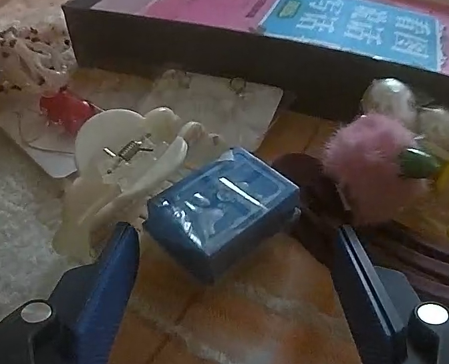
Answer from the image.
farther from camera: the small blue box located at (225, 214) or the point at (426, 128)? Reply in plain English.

Measured from the camera, the farther of the small blue box located at (225, 214) and the point at (426, 128) is the point at (426, 128).

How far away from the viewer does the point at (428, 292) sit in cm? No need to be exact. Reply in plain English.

The camera's distance to the point at (428, 292) comes out to 11 cm.

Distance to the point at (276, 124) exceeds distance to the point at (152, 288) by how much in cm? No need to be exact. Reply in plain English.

Measured from the camera, the point at (276, 124) sits behind the point at (152, 288) by 6 cm.

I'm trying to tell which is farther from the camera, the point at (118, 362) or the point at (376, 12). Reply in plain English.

Comparing the point at (118, 362) with the point at (376, 12), the object at greater depth is the point at (376, 12).

